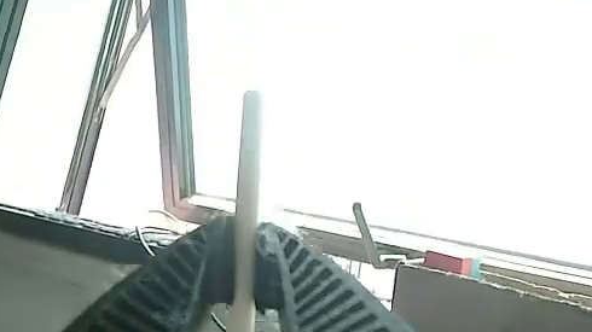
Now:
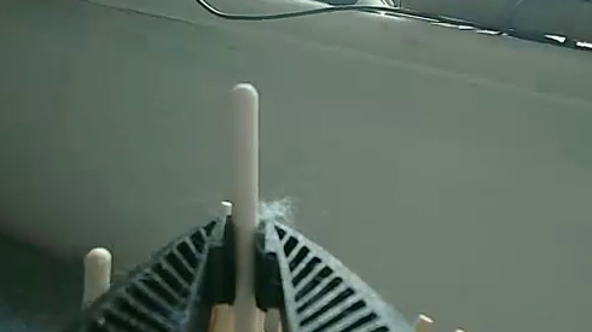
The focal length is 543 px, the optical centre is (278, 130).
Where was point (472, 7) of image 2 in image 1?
[451, 331]
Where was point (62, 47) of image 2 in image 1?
hidden
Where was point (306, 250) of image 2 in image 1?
on the gripper
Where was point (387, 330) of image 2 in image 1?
on the gripper
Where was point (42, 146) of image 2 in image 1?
out of view
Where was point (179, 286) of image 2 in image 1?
on the gripper
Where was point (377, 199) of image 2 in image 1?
out of view
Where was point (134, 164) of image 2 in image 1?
out of view
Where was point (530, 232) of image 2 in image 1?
out of view
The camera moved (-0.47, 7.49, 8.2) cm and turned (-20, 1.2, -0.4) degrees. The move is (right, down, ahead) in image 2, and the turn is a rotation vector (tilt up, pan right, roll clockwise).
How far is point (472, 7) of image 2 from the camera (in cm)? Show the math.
Match in image 1: (451, 331)
Lens distortion: small
Corrected for the turn = (451, 331) rotated by (20, -1.2, 0.4) degrees = (427, 133)
Disparity in y = 133 - 7 = 126 px
Pixels from centre = 133 - 130 = 3 px
Depth = (focal length * move down - pixels from centre * move ahead) / disparity = (543 * 7.49 - 3 * 8.2) / 126 = (4067.07 - 24.6) / 126 = 4042.47 / 126 = 32.1 cm
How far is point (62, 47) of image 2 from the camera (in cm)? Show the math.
Match in image 1: hidden, so can't triangulate
Estimated depth: about 49.5 cm
